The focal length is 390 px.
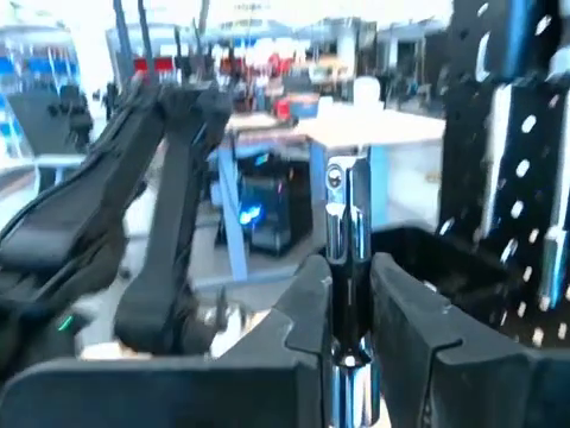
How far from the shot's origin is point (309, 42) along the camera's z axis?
431.0 centimetres

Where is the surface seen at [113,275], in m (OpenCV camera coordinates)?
(-0.144, 0.052, 0.333)

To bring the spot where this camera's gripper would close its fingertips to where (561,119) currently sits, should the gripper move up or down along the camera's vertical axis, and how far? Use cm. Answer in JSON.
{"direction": "up", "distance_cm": 6.7}

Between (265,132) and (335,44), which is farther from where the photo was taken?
(335,44)

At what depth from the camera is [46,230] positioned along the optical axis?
1.027 feet

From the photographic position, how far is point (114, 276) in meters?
0.335

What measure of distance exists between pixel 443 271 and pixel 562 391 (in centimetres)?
25.4

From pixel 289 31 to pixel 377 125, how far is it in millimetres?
2708

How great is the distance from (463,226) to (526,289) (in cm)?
5.9

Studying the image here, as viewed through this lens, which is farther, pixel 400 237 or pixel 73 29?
pixel 73 29

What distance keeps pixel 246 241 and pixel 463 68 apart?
7.438ft

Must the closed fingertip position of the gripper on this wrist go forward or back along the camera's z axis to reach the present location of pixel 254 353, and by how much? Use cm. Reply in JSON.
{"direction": "back", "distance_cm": 4.9}

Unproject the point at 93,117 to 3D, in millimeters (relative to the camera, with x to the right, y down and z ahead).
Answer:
(-979, -496, 2019)

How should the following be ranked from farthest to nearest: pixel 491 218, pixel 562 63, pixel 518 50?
1. pixel 491 218
2. pixel 518 50
3. pixel 562 63

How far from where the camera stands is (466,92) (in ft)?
0.787

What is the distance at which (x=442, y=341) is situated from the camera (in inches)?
2.44

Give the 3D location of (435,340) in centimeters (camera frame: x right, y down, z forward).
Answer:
(2.5, 2.1, 6.3)

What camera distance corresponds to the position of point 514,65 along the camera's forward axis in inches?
7.22

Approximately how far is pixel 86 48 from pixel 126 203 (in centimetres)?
503.0

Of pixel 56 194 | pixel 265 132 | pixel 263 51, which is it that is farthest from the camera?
pixel 263 51

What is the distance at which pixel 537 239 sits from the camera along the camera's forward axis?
0.213 m

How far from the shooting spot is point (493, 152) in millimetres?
200

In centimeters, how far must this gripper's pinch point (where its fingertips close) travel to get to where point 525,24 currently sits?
16.5

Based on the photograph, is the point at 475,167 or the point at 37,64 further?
the point at 37,64

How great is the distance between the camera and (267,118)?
93.48 inches

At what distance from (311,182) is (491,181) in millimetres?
2459

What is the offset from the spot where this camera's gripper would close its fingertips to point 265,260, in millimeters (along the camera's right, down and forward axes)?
(-133, 270, 2276)
